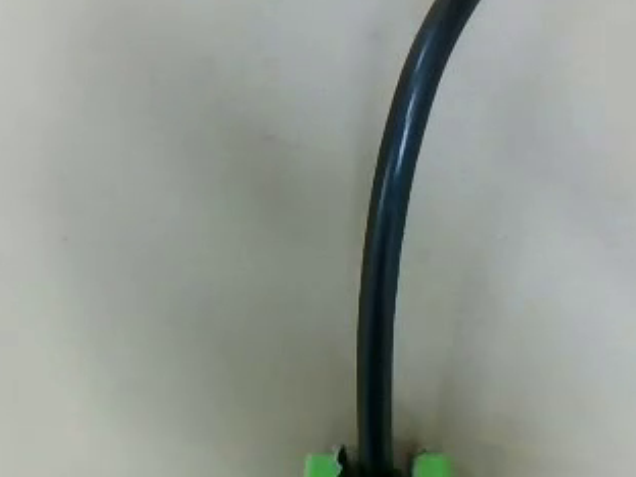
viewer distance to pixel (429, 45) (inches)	5.1
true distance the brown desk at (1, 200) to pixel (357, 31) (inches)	3.3
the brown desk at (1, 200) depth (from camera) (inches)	6.0
